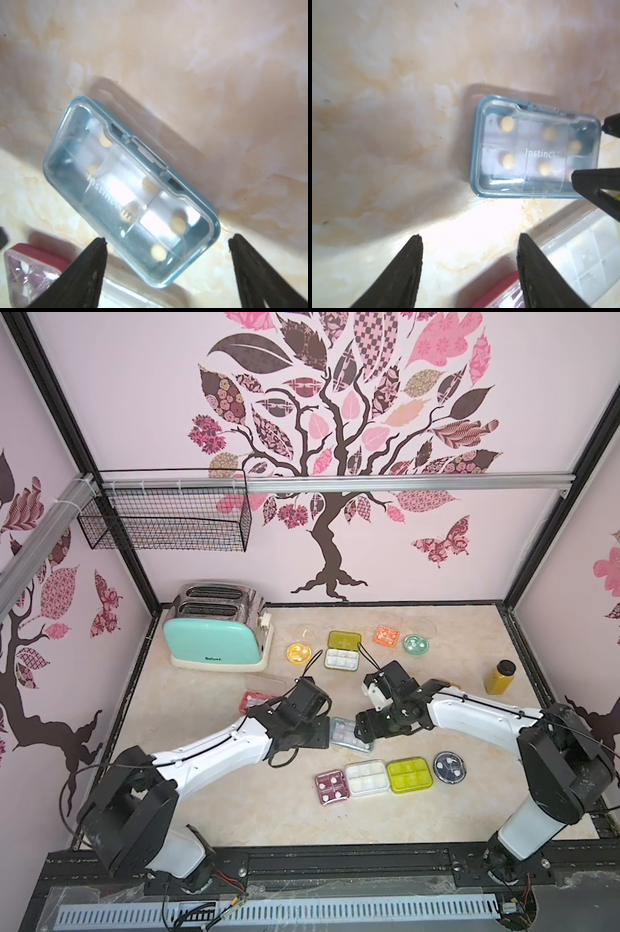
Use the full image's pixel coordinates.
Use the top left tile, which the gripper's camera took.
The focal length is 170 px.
Measure the gap from the fingertips to the blue pillbox at 130,191. (in centimeters) Round it. 5
